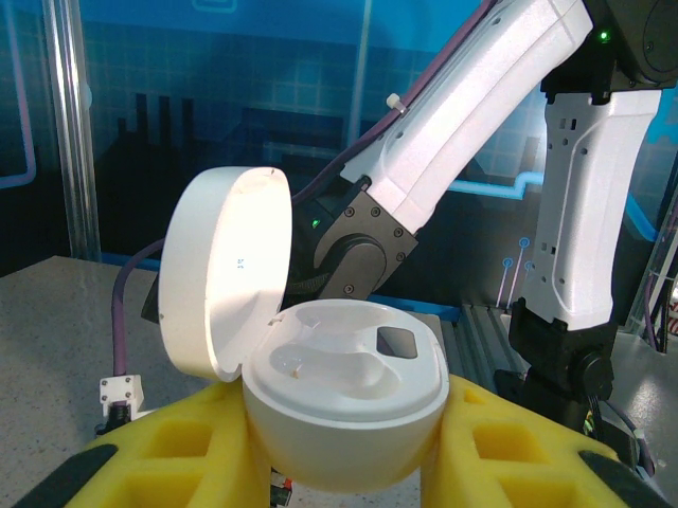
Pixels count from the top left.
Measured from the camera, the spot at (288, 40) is 65.1 centimetres away.
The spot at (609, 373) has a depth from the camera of 36.5 centimetres.
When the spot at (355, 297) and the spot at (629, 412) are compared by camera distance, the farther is the spot at (629, 412).
